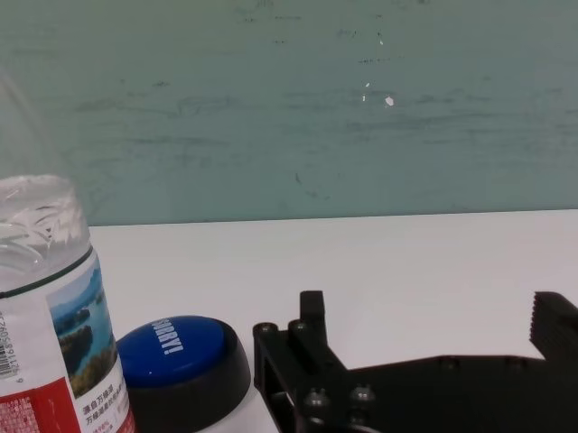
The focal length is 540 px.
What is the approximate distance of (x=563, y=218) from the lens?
557mm

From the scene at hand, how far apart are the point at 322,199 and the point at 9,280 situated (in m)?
0.467

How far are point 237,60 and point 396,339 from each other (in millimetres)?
357

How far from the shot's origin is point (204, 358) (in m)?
0.300

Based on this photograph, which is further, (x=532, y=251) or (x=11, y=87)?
(x=11, y=87)

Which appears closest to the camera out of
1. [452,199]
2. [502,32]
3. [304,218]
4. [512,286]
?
[512,286]

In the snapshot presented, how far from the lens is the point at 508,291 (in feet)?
1.383

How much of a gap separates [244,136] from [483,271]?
30.0 cm

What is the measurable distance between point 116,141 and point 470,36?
406mm

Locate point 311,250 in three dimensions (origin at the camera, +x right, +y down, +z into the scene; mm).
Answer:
(14, 26, 540)

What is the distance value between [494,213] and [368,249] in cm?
16.0

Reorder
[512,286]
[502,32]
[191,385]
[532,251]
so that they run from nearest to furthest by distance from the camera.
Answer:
[191,385] < [512,286] < [532,251] < [502,32]

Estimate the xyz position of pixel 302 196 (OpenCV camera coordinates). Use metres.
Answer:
(0.007, -0.032, 0.627)

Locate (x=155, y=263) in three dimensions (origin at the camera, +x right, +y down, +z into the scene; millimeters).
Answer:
(-142, 40, 551)

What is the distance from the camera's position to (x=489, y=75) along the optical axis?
0.548m

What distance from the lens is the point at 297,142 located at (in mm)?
606

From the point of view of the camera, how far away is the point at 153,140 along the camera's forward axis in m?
0.636

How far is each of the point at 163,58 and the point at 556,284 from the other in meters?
0.451

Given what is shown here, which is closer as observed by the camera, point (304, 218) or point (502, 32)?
point (502, 32)

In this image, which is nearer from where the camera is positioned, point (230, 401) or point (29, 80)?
point (230, 401)

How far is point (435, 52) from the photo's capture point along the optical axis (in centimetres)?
55.0

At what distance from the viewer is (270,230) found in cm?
60.8

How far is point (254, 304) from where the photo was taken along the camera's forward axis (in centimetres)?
44.1
